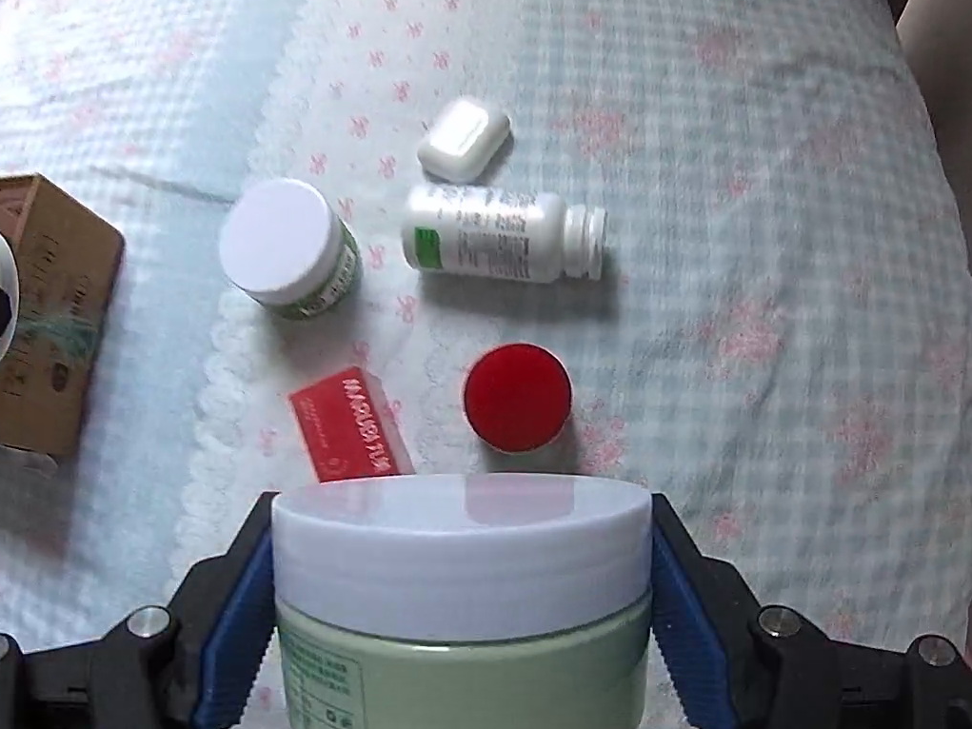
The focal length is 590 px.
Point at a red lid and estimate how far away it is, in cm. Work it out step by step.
Position in the image: (518, 397)
Opposite edges: (517, 344), (517, 452)
Apparent size = 452 - 344 = 108 px
True size ≈ 5.2 cm
Distance = focal length × true size / apparent size = 590 × 5.2 / 108 = 28.4 cm
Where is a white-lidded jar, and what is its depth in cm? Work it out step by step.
Position in the image: (286, 247)
Opposite edges: (245, 292), (331, 207)
Apparent size = √((331 - 245)² + (292 - 207)²) = 121 px
True size ≈ 6.4 cm
Distance = focal length × true size / apparent size = 590 × 6.4 / 121 = 31.2 cm
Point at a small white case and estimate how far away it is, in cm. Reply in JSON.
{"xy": [460, 144], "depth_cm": 33.7}
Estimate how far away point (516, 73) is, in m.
0.360
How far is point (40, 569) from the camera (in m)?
0.321
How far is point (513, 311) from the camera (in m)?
0.325
